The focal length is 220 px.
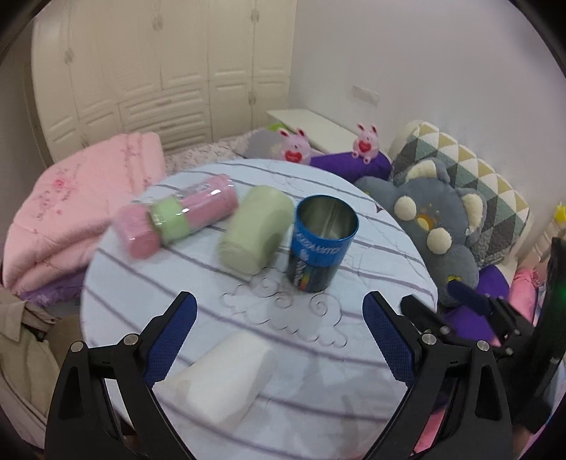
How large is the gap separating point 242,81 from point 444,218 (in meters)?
1.82

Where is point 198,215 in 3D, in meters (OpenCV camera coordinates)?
(-0.114, -0.025, 0.295)

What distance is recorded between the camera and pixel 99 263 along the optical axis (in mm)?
263

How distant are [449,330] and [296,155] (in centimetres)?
65.8

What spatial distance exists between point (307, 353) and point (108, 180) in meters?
0.99

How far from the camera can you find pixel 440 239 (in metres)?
0.59

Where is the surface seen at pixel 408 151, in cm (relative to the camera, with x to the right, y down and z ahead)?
(57.6, -36.1, 79.1)

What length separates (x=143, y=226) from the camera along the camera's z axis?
26.2 centimetres

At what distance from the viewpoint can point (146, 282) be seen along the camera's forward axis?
25.4cm

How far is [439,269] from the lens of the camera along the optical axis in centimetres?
58.3

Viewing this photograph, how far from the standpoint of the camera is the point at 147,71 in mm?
1110

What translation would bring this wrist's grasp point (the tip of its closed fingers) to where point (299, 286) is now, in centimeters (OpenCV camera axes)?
(2.6, 3.1, 13.1)

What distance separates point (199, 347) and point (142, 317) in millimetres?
86

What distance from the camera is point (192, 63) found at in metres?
1.25

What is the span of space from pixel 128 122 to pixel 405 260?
2.00 m

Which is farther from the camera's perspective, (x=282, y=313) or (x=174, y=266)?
(x=174, y=266)

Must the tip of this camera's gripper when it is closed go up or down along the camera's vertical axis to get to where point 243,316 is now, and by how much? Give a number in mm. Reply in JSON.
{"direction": "down", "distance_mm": 62}

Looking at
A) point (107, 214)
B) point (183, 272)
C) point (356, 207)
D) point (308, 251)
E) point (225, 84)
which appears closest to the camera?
point (308, 251)

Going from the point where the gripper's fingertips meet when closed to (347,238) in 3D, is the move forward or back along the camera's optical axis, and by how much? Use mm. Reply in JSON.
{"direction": "forward", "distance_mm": 62}

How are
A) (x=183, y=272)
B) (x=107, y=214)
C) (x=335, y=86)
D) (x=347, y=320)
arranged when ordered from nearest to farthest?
(x=347, y=320)
(x=183, y=272)
(x=107, y=214)
(x=335, y=86)

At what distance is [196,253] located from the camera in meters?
0.30

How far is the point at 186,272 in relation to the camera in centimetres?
27.4

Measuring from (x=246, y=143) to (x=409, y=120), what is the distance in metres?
1.00

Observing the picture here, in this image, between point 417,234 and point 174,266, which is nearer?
point 174,266

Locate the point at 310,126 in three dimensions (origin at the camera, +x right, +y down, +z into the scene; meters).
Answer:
(0.220, -0.727, 1.348)

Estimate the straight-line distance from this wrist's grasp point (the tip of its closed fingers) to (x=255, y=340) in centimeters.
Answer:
7.7

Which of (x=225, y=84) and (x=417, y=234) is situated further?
(x=225, y=84)
